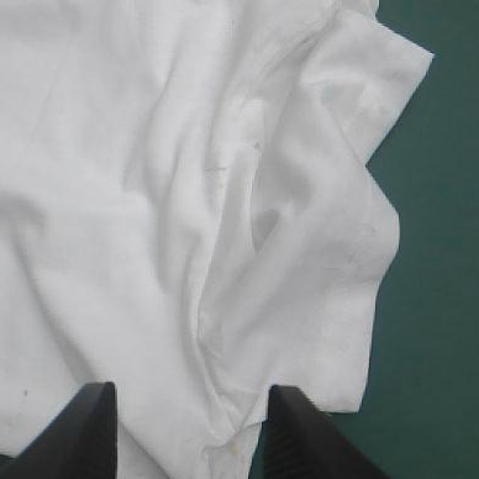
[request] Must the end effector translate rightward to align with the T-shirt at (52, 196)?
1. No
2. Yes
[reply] 1
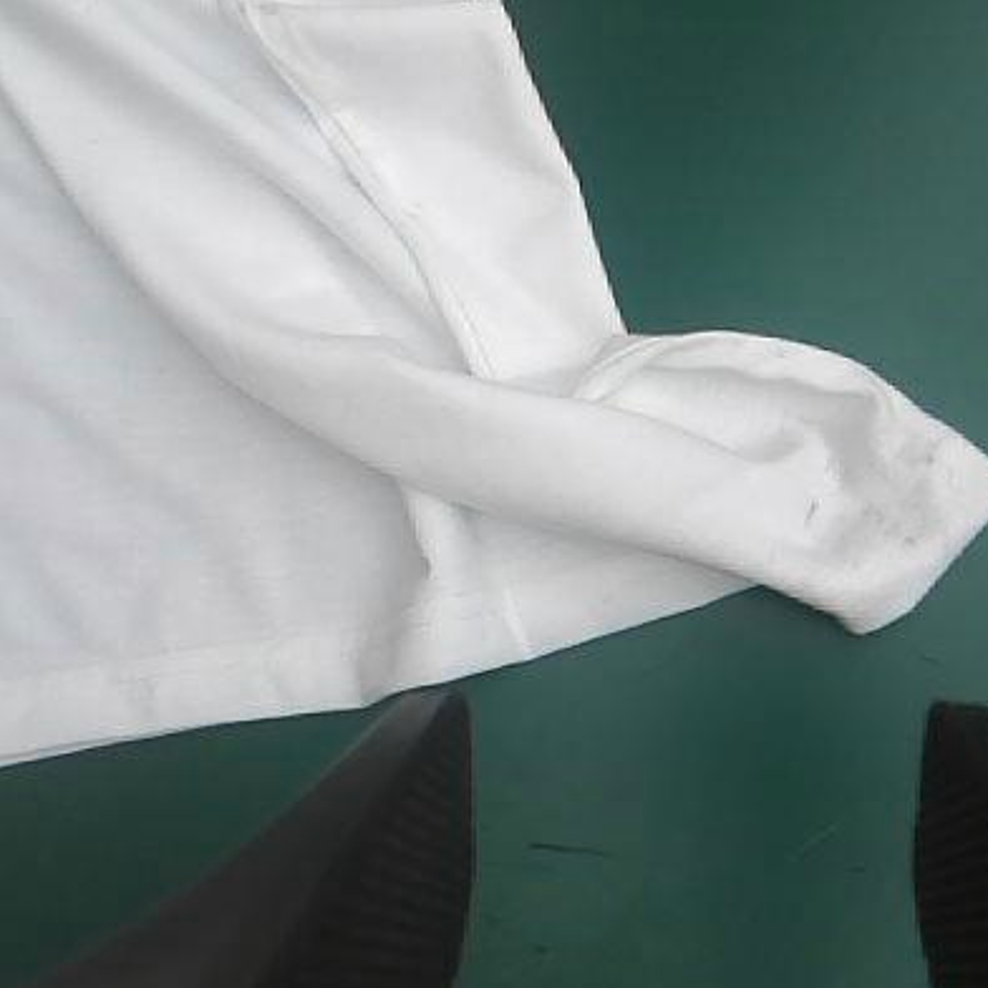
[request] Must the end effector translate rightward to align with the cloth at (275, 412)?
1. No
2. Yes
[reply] 1
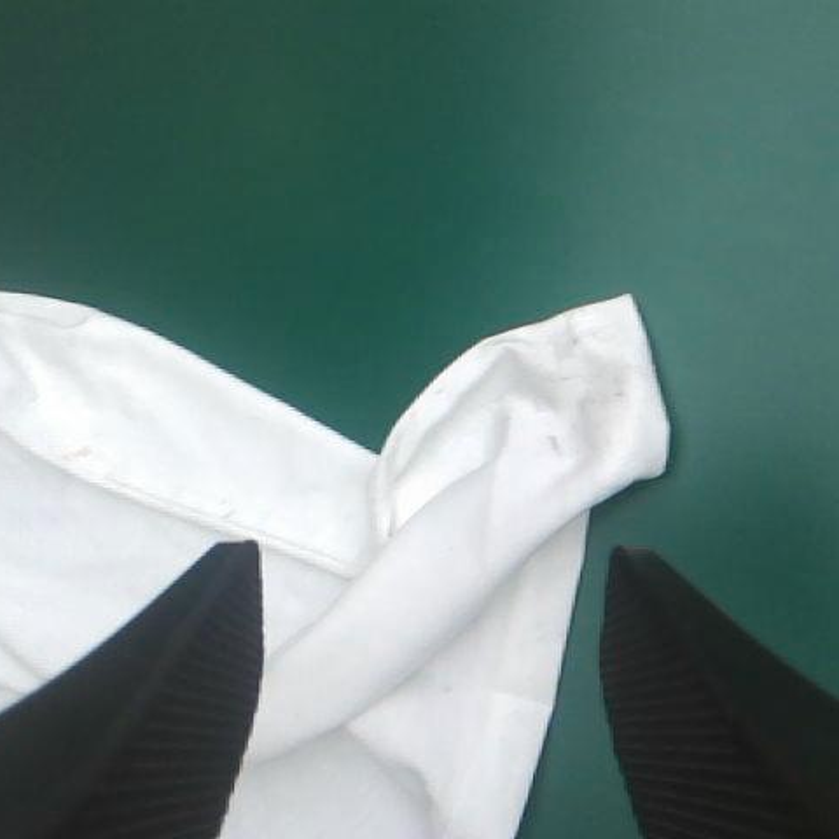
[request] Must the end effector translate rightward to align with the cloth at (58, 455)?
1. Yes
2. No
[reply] 2
